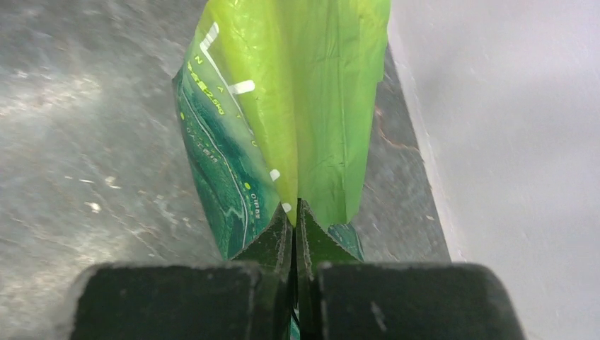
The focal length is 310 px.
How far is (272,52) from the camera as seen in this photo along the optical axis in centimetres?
10.9

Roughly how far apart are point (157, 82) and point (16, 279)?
0.20m

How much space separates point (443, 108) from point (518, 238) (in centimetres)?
16.5

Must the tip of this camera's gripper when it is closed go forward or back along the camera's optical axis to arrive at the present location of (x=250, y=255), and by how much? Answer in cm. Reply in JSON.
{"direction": "back", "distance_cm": 6.6}

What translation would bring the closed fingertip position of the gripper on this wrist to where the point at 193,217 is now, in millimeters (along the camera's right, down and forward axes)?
(-98, 27, 140)

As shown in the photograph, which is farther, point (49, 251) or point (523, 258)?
point (523, 258)

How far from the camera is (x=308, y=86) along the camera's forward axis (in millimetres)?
138

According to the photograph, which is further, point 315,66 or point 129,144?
point 129,144

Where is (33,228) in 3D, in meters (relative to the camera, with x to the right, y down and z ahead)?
(-0.214, 0.047, 0.244)

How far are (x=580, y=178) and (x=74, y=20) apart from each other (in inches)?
17.68

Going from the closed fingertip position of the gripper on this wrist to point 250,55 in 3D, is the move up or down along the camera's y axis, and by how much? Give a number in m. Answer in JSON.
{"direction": "up", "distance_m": 0.058}

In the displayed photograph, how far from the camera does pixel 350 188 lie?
0.589 ft

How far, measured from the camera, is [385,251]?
374 millimetres

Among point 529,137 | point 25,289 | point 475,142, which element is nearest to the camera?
point 25,289

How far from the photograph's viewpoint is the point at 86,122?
0.26 metres

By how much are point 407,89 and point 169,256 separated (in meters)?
0.33

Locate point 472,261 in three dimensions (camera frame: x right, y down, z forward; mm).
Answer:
(231, 121, 403)

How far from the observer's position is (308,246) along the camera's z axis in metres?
0.09

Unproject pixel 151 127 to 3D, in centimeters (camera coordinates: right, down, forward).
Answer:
(-13.3, -3.9, 27.4)

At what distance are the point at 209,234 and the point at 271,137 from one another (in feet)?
0.68

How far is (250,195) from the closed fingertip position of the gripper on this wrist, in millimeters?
29

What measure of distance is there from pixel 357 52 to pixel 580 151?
9.22 inches

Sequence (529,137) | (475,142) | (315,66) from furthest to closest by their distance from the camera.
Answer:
(475,142), (529,137), (315,66)

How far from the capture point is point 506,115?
29.4cm

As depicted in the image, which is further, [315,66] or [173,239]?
[173,239]

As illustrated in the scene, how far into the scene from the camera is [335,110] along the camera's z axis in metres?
0.15

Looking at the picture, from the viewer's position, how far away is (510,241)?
0.34 metres
